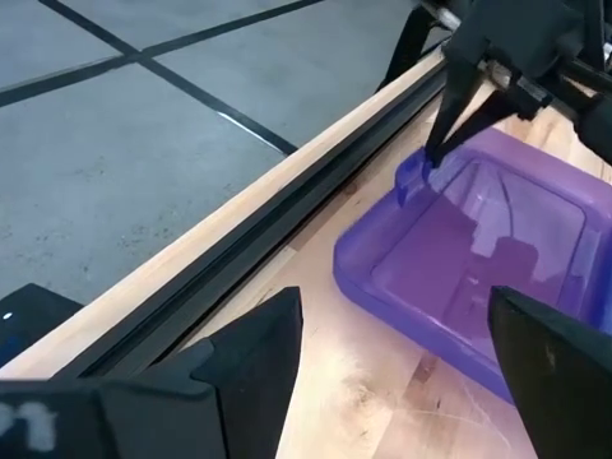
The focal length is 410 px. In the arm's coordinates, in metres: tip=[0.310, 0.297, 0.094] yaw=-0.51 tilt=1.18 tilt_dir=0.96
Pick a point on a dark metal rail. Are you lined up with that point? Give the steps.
Dark metal rail: at (272, 217)
Going straight down, the gripper lands at: (333, 440)
Offset right in the image ≈ -0.044 m
Offset up in the image ≈ 0.106 m
Image right, in the arm's axes = (cos(yaw), sin(yaw)) = (cos(-0.51), sin(-0.51)) = (0.873, -0.488)
Image up, in the arm's axes = (-sin(yaw), cos(yaw)) = (0.488, 0.873)
Move = offset right · image right + offset up · image up = -0.044 · (0.873, -0.488) + 0.106 · (0.488, 0.873) = (0.013, 0.114) m
Goal = tip + move = (0.310, 0.297) + (0.013, 0.114) = (0.323, 0.411) m
Length of the move = √(0.013² + 0.114²) = 0.115 m
Lined up (within 0.02 m)? 0.115 ≥ 0.02, so no
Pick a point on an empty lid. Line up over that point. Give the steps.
Empty lid: at (487, 256)
Going straight down, the gripper lands at: (333, 440)
Offset right in the image ≈ 0.095 m
Offset up in the image ≈ 0.119 m
Image right, in the arm's axes = (cos(yaw), sin(yaw)) = (cos(-0.51), sin(-0.51)) = (0.873, -0.488)
Image up, in the arm's axes = (-sin(yaw), cos(yaw)) = (0.488, 0.873)
Move = offset right · image right + offset up · image up = 0.095 · (0.873, -0.488) + 0.119 · (0.488, 0.873) = (0.141, 0.058) m
Goal = tip + move = (0.310, 0.297) + (0.141, 0.058) = (0.451, 0.355) m
Length of the move = √(0.141² + 0.058²) = 0.152 m
Lined up before the move (within 0.02 m)? 0.152 ≥ 0.02, so no
